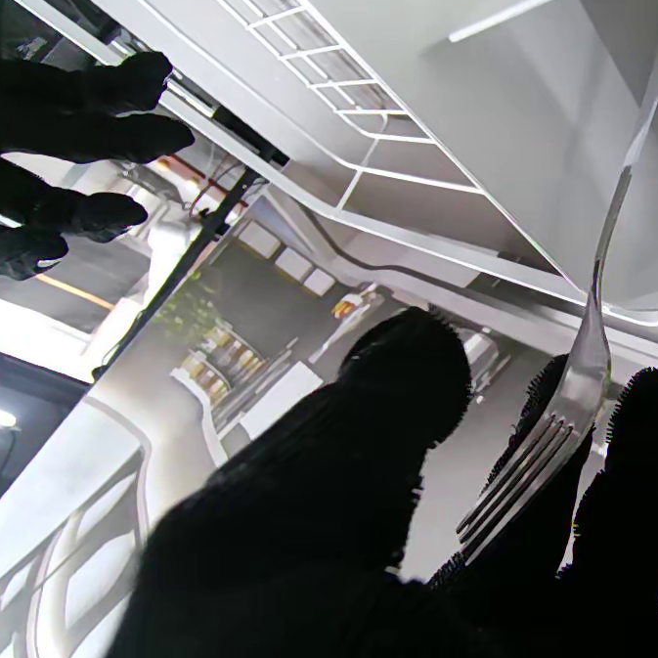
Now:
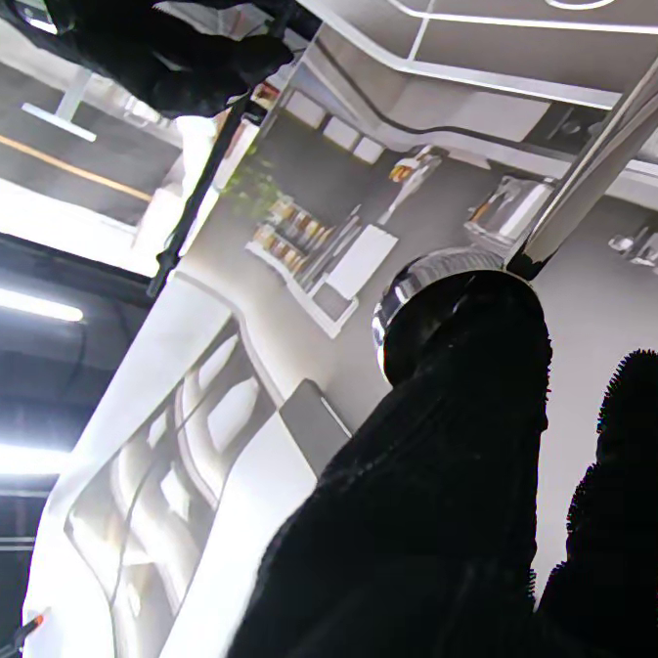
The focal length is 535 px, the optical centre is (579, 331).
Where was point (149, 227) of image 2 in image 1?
[102, 336]
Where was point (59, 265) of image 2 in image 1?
[9, 365]
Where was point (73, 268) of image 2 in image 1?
[24, 369]
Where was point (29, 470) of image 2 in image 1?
out of view
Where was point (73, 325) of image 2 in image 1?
[4, 430]
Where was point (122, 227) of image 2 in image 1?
[76, 334]
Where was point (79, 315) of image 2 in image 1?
[13, 420]
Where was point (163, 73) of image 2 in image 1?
out of view
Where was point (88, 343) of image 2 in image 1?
[14, 452]
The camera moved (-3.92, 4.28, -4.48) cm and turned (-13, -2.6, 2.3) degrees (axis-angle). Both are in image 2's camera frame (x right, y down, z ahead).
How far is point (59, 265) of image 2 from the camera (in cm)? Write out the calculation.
In image 1: (9, 365)
Lens distortion: too large to triangulate
Depth by eye ≈ 346.2 cm
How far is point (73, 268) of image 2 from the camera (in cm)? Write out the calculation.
In image 1: (24, 369)
Lens distortion: too large to triangulate
Depth by eye ≈ 353.6 cm
